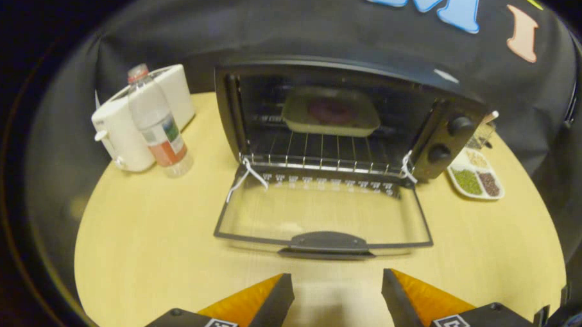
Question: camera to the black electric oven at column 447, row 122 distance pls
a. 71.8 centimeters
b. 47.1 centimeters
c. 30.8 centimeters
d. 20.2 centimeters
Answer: d.

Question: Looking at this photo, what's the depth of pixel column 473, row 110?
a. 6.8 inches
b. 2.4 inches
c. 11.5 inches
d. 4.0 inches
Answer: a.

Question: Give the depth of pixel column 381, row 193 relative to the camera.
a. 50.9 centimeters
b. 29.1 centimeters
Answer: b.

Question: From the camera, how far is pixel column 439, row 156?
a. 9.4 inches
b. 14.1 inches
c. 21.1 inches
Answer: a.

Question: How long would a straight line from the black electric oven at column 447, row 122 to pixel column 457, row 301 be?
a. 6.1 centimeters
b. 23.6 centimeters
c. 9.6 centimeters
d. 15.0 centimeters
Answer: b.

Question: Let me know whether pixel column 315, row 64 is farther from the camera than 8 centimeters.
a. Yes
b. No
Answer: a.

